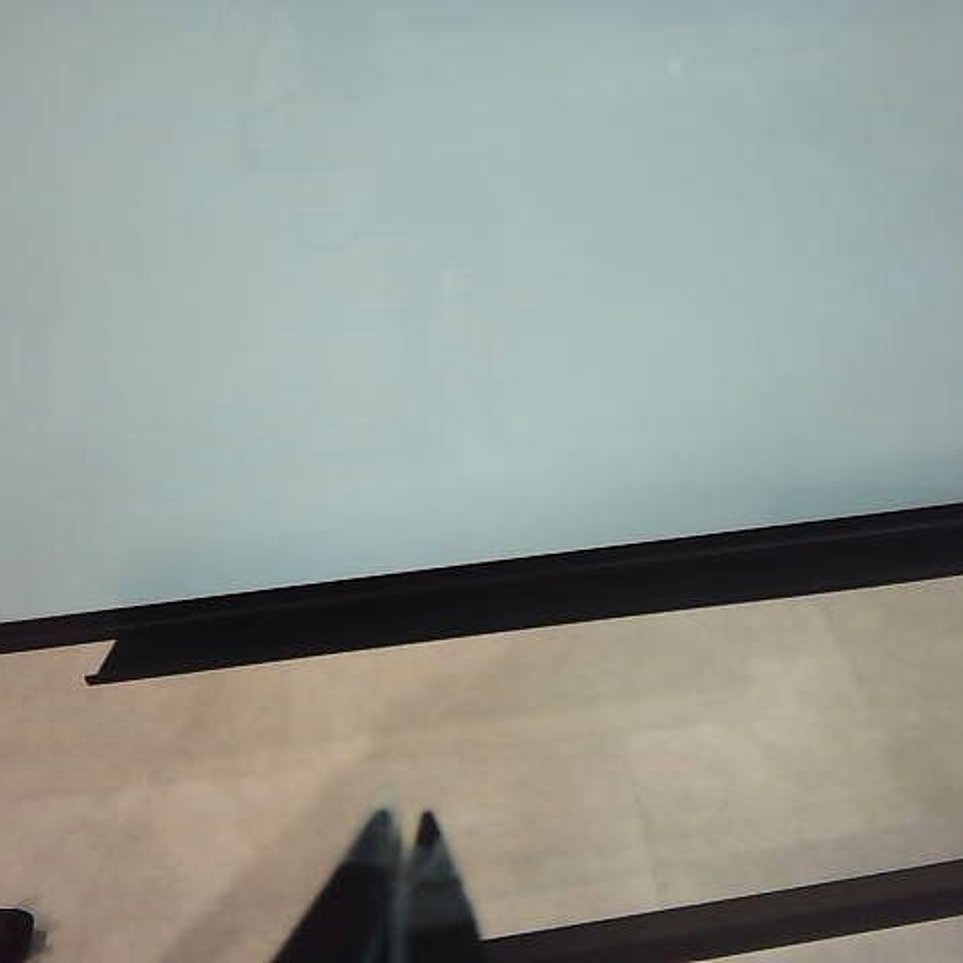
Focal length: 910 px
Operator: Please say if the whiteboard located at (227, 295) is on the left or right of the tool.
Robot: left
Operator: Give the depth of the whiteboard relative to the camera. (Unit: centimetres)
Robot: around 36 cm
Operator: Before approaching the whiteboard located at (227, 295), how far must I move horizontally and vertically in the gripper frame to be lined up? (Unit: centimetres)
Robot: left by 10 cm; down by 3 cm
